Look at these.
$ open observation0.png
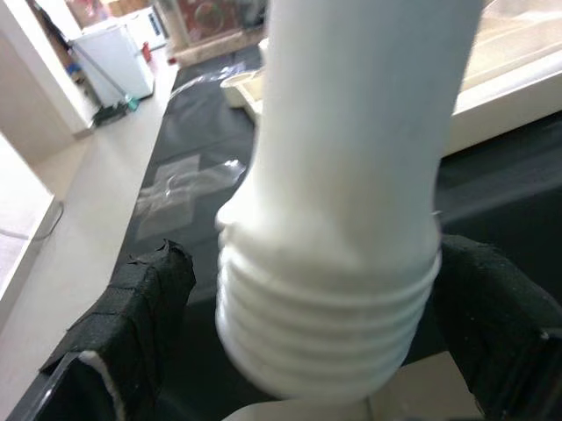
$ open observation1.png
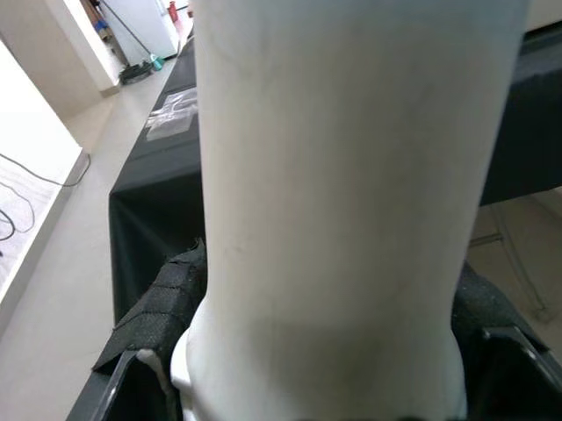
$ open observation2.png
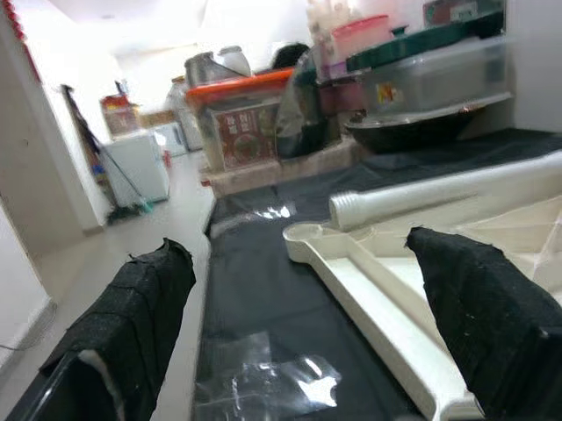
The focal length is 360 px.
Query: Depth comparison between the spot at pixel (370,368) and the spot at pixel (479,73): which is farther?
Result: Looking at the spot at pixel (370,368) and the spot at pixel (479,73), the one further back is the spot at pixel (479,73).
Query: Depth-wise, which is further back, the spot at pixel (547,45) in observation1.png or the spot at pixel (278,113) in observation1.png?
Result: Of the spot at pixel (547,45) in observation1.png and the spot at pixel (278,113) in observation1.png, the one sitting further away is the spot at pixel (547,45) in observation1.png.
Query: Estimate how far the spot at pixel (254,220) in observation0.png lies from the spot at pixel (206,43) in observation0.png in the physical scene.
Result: As the crow flies, the spot at pixel (206,43) in observation0.png to the spot at pixel (254,220) in observation0.png is 1.178 m.
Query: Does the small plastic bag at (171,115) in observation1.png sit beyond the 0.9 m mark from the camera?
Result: No
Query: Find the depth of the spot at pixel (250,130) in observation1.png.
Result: The photo places the spot at pixel (250,130) in observation1.png at a depth of 0.056 m.
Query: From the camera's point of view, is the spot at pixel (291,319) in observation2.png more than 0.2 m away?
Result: Yes
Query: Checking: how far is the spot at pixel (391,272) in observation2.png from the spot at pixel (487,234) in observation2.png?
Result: The 3D distance between the spot at pixel (391,272) in observation2.png and the spot at pixel (487,234) in observation2.png comes to 0.145 m.
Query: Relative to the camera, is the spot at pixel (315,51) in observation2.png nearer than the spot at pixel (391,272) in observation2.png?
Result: No
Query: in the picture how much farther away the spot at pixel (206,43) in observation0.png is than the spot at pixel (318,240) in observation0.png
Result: The distance from the camera to the spot at pixel (206,43) in observation0.png exceeds that to the spot at pixel (318,240) in observation0.png by 1.039 m.
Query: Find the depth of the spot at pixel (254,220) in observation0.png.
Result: The distance between the lens and the spot at pixel (254,220) in observation0.png is 0.068 m.
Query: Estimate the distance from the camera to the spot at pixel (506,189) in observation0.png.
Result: The z-distance from the camera to the spot at pixel (506,189) in observation0.png is 0.245 m.
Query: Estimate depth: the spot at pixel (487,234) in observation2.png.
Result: The range from the camera to the spot at pixel (487,234) in observation2.png is 0.428 m.
